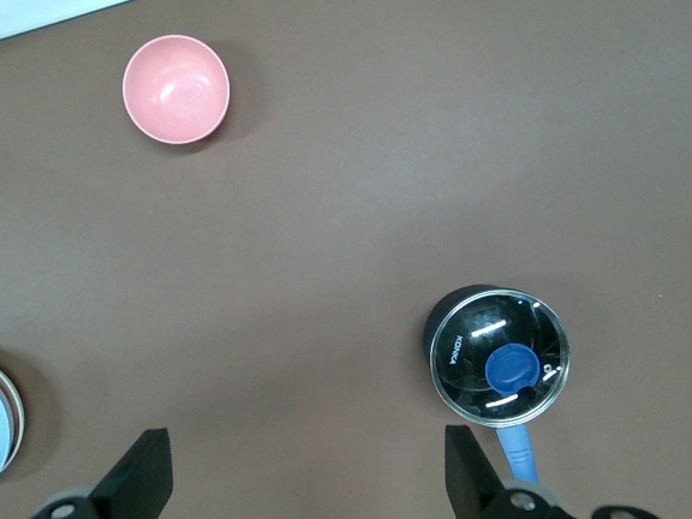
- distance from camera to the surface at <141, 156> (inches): 25.4
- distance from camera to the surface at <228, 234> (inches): 25.6
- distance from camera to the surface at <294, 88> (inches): 25.1
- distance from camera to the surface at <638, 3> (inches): 24.5
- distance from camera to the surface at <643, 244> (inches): 25.3
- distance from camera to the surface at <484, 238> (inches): 25.4
